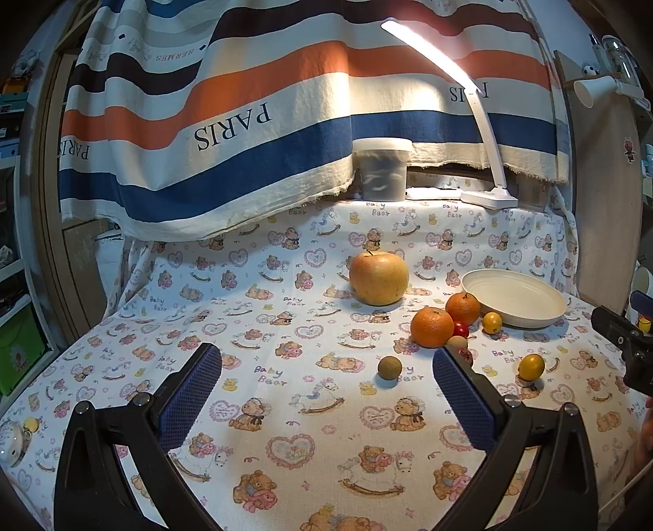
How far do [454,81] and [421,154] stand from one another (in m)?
0.215

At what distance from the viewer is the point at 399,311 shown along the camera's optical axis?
0.345 m

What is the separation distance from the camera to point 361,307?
1.186 feet

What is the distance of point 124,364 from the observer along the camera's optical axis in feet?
0.765

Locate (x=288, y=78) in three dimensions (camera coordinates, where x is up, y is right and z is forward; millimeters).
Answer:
(292, -55, 292)

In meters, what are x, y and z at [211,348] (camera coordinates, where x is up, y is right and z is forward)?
(-0.033, -0.049, 0.098)

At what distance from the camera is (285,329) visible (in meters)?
0.314

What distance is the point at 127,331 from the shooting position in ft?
1.019

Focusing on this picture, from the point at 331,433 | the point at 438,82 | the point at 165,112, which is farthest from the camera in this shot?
the point at 438,82

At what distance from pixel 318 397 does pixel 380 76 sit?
20.25 inches

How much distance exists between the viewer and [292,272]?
41.8 centimetres

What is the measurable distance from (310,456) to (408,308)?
0.259m

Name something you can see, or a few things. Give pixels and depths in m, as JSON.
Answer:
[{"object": "lone yellow fruit", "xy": [531, 367], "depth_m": 0.171}, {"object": "cream plate", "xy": [515, 297], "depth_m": 0.336}, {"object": "brown longan", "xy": [388, 367], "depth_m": 0.215}, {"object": "large yellow apple", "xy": [378, 279], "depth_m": 0.331}, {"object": "small yellow fruit", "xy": [492, 322], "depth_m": 0.258}]

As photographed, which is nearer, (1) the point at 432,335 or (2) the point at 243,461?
(2) the point at 243,461

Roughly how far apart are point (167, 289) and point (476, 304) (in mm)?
503

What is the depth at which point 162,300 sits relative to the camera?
0.395 m

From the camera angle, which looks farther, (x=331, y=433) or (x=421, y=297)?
(x=421, y=297)

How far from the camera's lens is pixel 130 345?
27.6 cm
